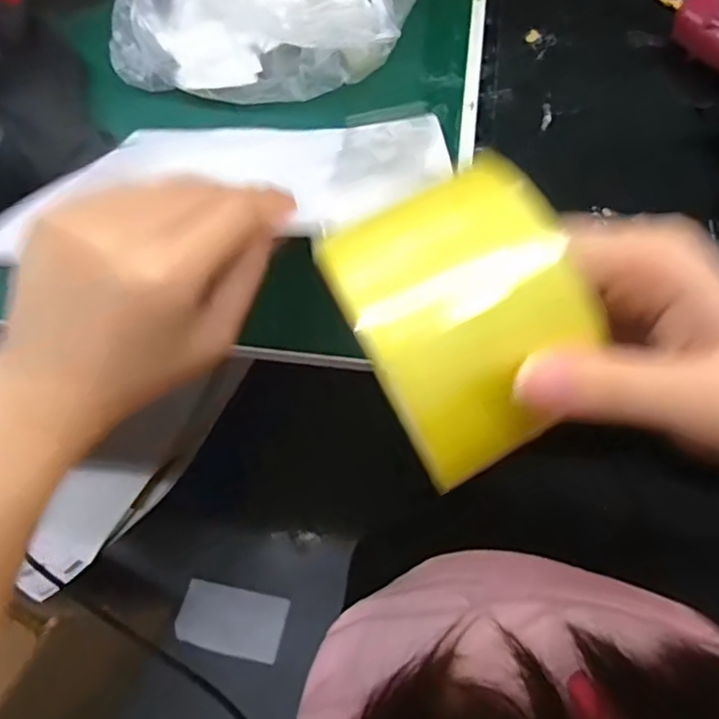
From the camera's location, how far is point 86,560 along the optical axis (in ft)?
2.22

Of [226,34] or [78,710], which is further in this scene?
[78,710]

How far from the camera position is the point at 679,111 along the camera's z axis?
37.3 cm

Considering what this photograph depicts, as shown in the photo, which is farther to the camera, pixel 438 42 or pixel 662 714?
pixel 438 42

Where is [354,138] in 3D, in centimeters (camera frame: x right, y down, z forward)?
(-0.2, -14.0, 36.7)

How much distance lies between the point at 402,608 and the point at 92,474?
1.281ft

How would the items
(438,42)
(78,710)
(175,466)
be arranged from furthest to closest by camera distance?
1. (78,710)
2. (175,466)
3. (438,42)

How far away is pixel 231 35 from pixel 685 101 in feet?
1.00

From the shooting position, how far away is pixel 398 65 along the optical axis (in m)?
0.41

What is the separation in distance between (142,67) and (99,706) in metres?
0.89

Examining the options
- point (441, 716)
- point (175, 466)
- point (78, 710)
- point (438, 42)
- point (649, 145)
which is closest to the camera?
point (441, 716)

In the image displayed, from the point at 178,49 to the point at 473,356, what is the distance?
0.33 m

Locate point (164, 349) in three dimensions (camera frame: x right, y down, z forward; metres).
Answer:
(-0.064, -0.005, 0.214)

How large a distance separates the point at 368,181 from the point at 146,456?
524 mm

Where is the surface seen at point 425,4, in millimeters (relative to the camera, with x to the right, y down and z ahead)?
(51, -271, 427)

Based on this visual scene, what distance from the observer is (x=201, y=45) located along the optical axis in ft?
1.22

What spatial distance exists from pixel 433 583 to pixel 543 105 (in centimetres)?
35.1

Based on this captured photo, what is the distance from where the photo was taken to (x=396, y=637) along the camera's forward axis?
445mm

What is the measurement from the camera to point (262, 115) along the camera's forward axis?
1.316ft

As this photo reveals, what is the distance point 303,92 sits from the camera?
391mm

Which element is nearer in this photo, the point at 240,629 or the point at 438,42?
the point at 438,42

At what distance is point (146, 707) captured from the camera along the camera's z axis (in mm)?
977

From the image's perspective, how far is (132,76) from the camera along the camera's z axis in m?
0.39
